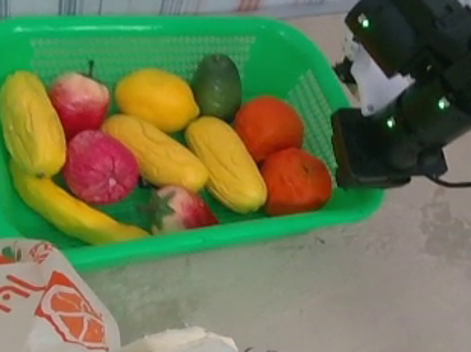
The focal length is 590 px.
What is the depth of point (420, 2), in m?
0.421
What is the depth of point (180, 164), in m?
0.575
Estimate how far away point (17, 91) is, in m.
0.545
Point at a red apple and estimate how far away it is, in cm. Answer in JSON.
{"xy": [79, 99], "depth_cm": 57.8}
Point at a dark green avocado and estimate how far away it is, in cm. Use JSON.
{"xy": [214, 84], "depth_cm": 63.4}
